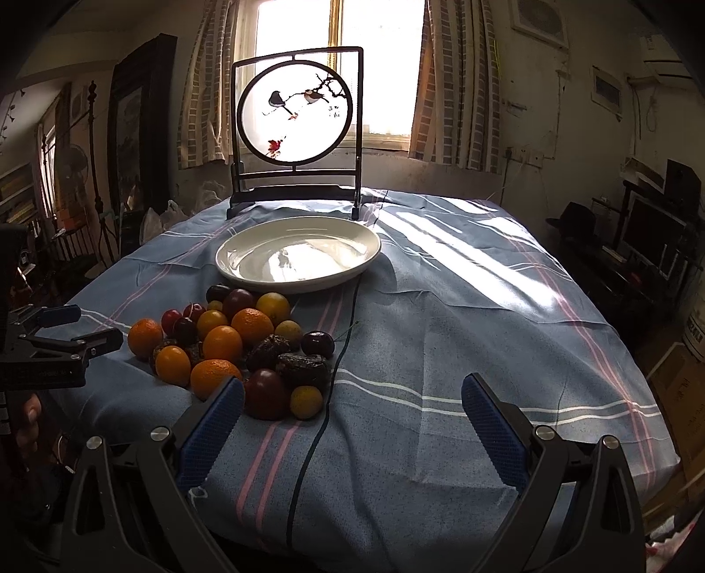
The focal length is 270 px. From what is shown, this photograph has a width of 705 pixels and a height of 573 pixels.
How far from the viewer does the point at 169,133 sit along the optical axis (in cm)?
120.2

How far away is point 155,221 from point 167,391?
4.574ft

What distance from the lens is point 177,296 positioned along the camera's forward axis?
1.109 ft

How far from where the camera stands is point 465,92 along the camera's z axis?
84.3 cm

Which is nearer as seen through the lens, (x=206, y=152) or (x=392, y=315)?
(x=392, y=315)

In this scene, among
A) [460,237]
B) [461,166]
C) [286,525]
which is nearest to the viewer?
[286,525]

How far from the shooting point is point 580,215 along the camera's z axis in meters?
0.905

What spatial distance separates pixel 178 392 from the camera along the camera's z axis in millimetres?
177

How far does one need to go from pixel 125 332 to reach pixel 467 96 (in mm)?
1355

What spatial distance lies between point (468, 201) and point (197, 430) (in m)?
0.938

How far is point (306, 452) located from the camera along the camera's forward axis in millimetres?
157

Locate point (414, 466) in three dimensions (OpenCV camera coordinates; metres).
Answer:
(0.040, 0.110, 0.152)

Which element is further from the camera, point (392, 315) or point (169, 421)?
point (392, 315)

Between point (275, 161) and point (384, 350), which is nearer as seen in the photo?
point (384, 350)

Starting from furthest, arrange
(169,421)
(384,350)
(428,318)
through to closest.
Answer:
(428,318), (384,350), (169,421)

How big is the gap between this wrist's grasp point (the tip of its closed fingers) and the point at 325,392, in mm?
93

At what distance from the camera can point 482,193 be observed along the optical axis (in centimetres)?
119.3

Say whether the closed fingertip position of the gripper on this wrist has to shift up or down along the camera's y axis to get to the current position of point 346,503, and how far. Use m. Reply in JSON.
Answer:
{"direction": "down", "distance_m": 0.085}

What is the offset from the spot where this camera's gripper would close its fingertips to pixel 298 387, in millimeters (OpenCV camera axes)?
(-43, 29, 66)

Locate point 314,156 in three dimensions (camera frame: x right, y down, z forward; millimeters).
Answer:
(-104, -374, 632)

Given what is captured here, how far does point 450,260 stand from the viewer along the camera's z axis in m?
0.445

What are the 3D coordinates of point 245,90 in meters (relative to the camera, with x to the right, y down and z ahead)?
(-0.284, -0.546, 0.506)

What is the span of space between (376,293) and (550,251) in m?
1.433

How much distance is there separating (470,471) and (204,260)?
1.515 feet

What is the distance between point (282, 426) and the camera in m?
0.177

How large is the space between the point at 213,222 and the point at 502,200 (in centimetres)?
129.7

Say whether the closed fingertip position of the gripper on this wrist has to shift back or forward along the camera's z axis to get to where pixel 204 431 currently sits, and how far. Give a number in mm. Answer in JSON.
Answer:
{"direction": "back", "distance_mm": 57}
